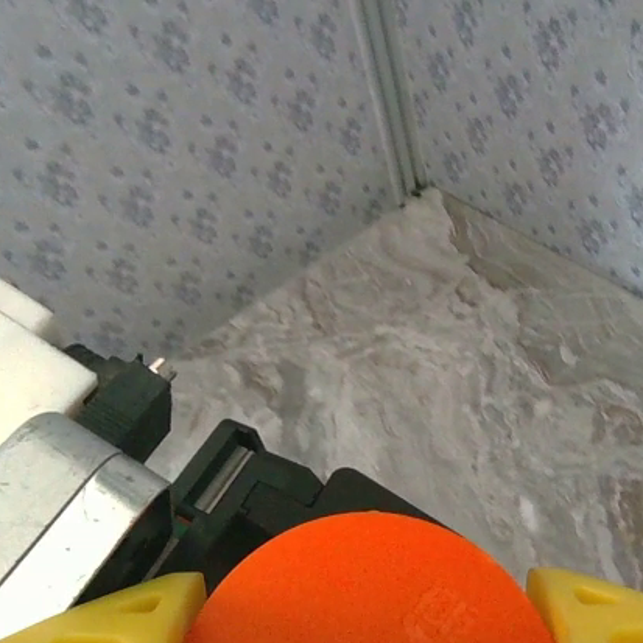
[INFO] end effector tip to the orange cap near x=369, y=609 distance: 0.7 inches
